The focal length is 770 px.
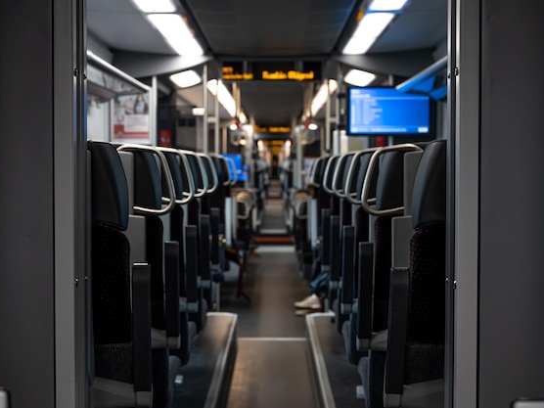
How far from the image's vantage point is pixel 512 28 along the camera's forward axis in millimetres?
2259

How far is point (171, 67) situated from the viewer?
9592mm

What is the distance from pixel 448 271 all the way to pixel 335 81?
34.8 ft

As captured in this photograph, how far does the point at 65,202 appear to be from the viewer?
2.25 meters

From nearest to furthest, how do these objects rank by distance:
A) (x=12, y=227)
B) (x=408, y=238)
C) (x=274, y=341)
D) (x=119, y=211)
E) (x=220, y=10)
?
1. (x=12, y=227)
2. (x=119, y=211)
3. (x=408, y=238)
4. (x=274, y=341)
5. (x=220, y=10)

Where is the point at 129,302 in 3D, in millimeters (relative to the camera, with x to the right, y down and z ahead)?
(-557, 387, 3027)

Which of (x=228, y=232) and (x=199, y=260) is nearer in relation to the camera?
(x=199, y=260)

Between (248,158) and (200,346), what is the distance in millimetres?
14130

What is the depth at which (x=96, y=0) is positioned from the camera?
690 centimetres

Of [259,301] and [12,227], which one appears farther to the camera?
[259,301]

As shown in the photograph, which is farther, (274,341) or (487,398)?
(274,341)

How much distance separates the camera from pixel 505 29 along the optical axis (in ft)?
7.41

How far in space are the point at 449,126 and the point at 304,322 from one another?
5.22m

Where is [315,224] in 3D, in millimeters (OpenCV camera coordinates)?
(462, 218, 8230)

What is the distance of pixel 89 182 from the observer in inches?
107

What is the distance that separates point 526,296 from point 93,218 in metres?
1.51

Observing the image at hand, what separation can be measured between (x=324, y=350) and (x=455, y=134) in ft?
10.8

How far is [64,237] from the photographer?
2.25 metres

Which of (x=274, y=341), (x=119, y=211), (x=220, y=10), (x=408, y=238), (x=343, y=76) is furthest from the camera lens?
(x=343, y=76)

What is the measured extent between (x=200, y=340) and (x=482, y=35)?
3809 mm

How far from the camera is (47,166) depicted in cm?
224

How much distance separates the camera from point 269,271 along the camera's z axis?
1108cm

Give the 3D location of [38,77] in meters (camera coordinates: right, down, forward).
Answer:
(-0.67, -0.36, 2.23)
